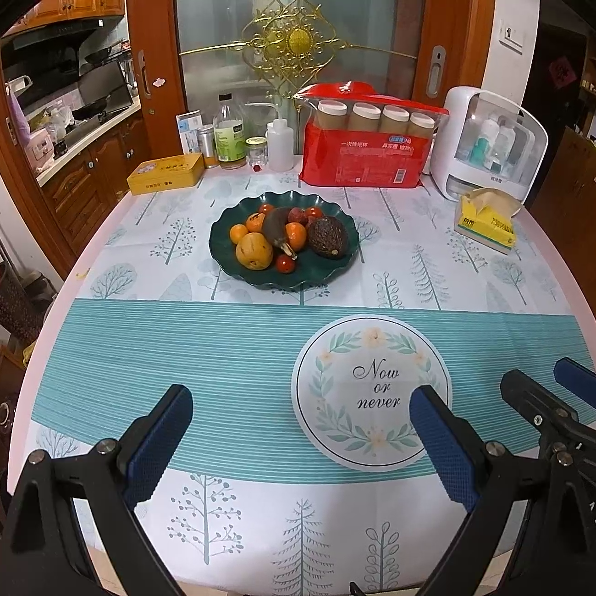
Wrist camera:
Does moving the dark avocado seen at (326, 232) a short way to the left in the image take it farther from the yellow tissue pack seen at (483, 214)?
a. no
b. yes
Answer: b
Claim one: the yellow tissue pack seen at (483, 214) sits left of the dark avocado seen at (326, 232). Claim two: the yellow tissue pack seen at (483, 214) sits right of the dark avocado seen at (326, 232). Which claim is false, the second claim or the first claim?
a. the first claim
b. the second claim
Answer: a
